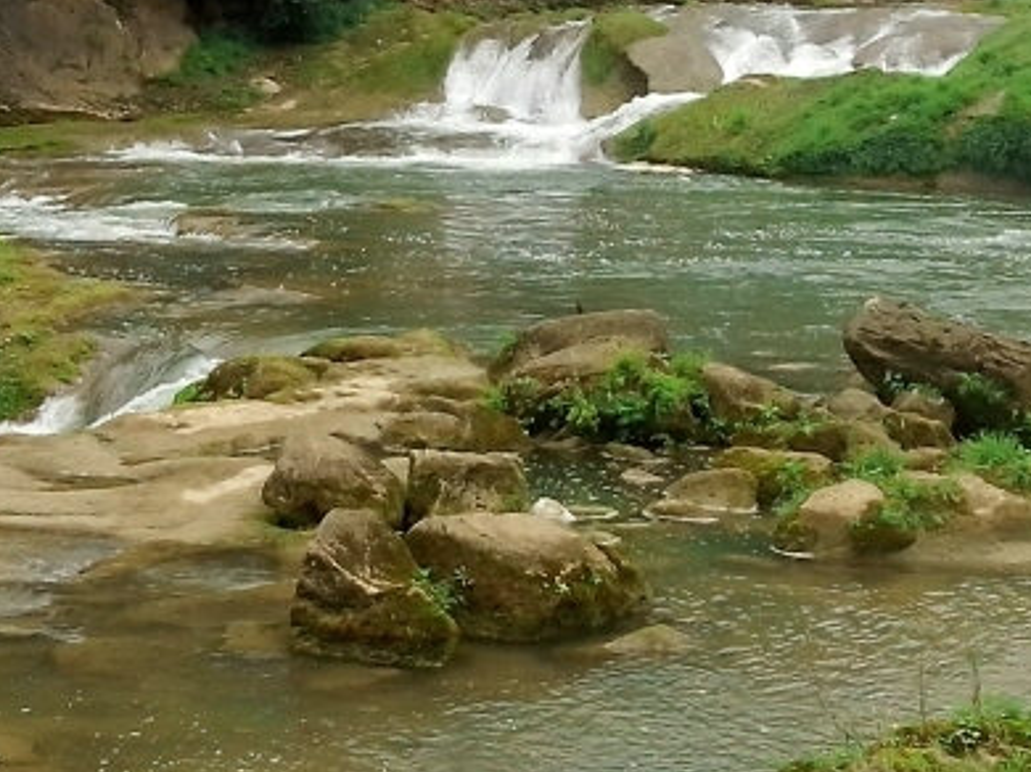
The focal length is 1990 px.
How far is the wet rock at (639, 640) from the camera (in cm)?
818.8
